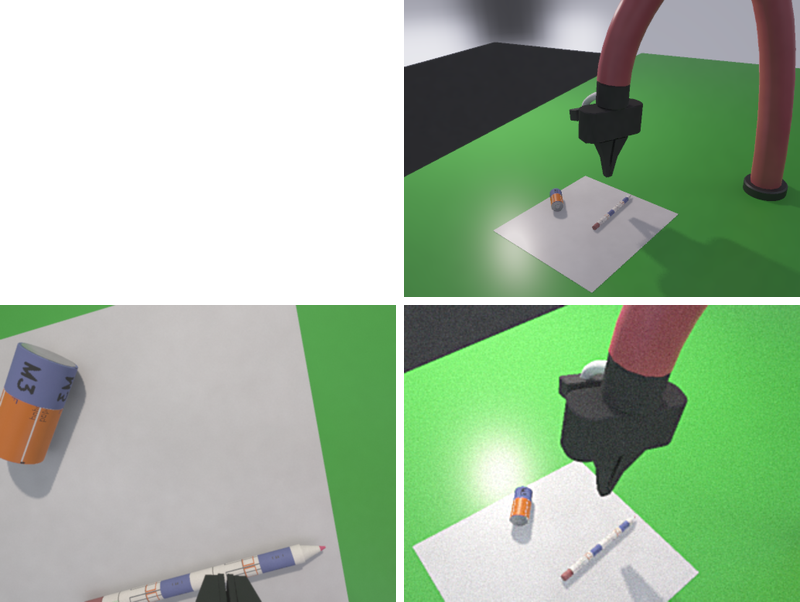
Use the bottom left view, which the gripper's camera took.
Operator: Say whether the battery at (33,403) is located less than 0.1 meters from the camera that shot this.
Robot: No
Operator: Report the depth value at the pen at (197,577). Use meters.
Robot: 0.178 meters
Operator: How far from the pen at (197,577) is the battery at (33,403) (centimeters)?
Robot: 11.7 centimeters
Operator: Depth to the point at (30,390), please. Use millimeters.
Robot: 143 millimeters
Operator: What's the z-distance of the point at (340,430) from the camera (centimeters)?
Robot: 16.2 centimeters
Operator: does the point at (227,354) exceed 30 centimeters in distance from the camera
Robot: No
